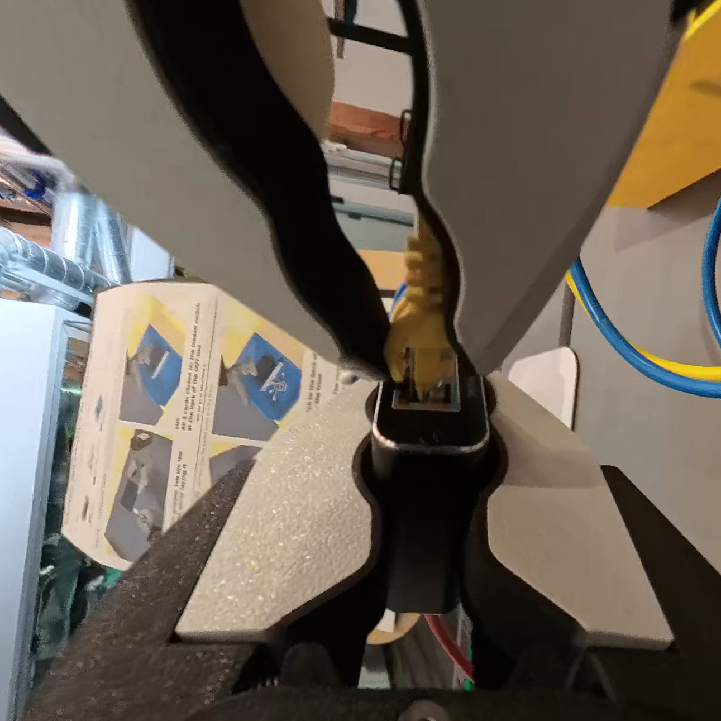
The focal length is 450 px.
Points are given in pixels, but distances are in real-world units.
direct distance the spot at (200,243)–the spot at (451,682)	3.438 meters.
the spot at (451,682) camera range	2.680 meters.
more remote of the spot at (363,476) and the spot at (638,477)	The spot at (638,477).
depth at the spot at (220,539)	0.077 meters.
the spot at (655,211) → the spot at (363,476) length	0.342 meters.
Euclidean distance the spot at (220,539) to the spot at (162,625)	0.016 meters.
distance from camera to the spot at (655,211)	0.319 meters.
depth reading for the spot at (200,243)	0.065 meters.
